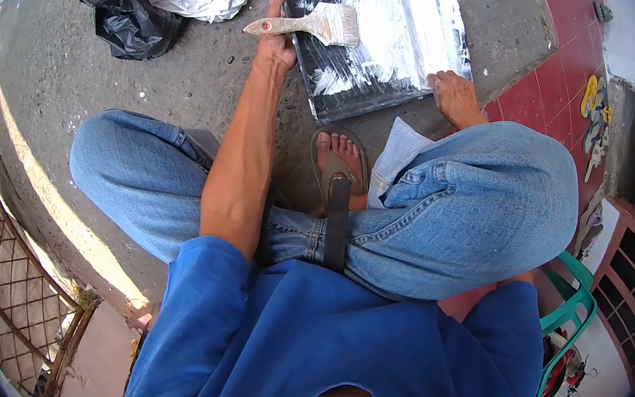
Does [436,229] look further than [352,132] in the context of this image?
No

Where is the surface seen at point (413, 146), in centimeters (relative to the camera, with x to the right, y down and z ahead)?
(11.1, -6.0, 26.3)

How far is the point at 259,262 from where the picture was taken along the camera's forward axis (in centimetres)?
28.7

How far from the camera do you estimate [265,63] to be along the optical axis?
291mm

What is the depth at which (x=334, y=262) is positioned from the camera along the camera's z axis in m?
0.266

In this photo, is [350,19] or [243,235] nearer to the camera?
[243,235]

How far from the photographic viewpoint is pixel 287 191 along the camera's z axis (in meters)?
0.560

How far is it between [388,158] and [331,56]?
0.202 meters

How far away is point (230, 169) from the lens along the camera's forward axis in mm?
252

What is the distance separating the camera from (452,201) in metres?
0.163

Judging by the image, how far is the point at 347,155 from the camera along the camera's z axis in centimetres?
49.3

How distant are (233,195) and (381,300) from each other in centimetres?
19.8

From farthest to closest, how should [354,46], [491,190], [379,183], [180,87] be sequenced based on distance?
[180,87], [354,46], [379,183], [491,190]

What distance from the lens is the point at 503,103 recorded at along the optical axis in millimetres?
447

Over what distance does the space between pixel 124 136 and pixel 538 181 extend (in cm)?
33.6

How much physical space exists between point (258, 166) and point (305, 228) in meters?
0.115

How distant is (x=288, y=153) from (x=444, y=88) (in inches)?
13.43

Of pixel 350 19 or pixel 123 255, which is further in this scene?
pixel 123 255

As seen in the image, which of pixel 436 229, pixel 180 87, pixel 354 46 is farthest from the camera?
pixel 180 87

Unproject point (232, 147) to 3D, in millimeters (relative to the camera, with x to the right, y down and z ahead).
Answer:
(-97, -56, 260)

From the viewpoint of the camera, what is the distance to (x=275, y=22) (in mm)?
261

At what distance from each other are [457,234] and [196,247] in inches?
8.89

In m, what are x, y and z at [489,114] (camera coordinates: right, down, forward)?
(0.422, -0.199, 0.459)
